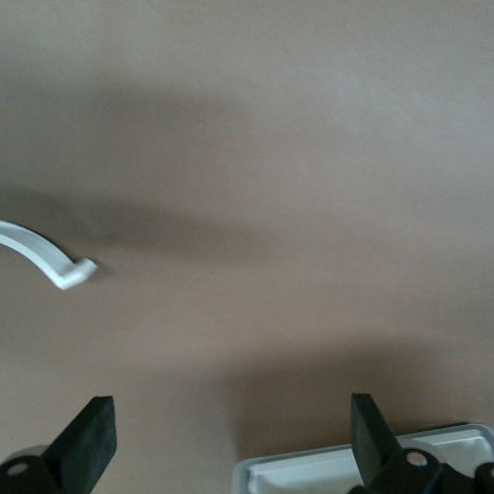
From the look of it, the whole white curved clip is 32.9 cm from the camera.
In the wrist camera frame, the gripper points at the whole white curved clip by going up.
In the left-right direction, the whole white curved clip is displaced from the claw by 15.1 cm to the left.
